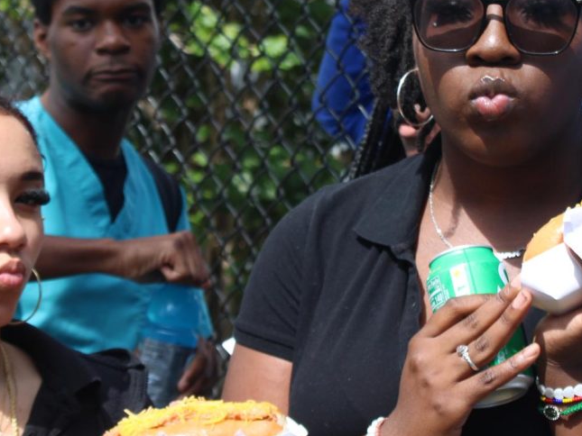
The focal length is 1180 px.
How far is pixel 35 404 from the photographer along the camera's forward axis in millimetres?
2246

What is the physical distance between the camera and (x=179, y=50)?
17.5 ft

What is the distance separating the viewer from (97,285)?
11.6 feet

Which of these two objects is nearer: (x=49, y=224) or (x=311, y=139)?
(x=49, y=224)

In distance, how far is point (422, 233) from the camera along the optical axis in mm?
2149

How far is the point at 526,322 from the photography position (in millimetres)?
1901

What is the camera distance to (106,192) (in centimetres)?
373

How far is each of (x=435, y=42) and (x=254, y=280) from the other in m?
0.55

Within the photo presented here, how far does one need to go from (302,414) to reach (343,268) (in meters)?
0.27

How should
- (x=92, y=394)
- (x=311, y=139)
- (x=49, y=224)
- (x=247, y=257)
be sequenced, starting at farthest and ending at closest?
(x=247, y=257) > (x=311, y=139) > (x=49, y=224) > (x=92, y=394)

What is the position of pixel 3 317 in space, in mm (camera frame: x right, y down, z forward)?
(-531, 184, 2203)

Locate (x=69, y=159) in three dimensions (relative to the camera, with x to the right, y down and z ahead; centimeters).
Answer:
(-67, -18, 364)

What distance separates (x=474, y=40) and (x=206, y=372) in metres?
2.13

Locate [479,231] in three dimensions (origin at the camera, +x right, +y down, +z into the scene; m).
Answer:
(0.34, 0.02, 2.09)

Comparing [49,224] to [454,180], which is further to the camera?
[49,224]

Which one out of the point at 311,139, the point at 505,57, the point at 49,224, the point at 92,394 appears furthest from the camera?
the point at 311,139

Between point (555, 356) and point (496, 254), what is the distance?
34cm

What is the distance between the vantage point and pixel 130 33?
3881 millimetres

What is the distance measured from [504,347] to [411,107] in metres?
0.77

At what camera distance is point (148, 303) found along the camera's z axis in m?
3.72

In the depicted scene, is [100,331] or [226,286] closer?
[100,331]

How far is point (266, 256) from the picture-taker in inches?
86.4

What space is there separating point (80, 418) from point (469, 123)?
937mm
